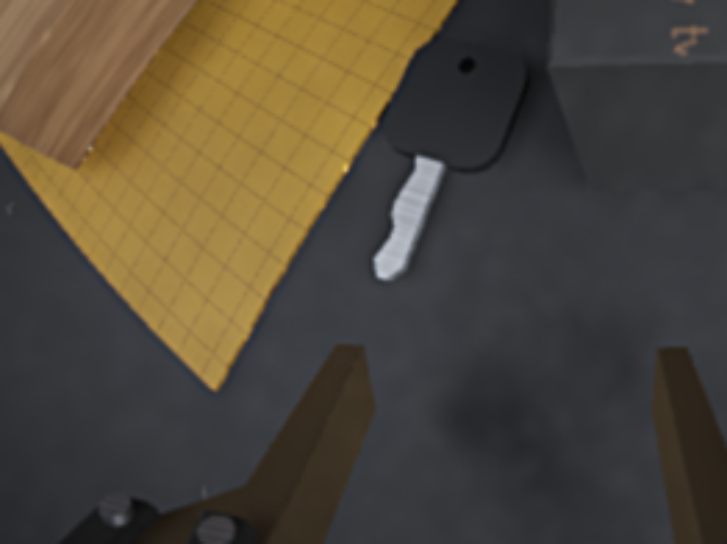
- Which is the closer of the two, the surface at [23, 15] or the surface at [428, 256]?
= surface at [428, 256]
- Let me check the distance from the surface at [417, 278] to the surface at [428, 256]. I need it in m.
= 0.005
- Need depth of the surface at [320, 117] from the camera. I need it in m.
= 0.146
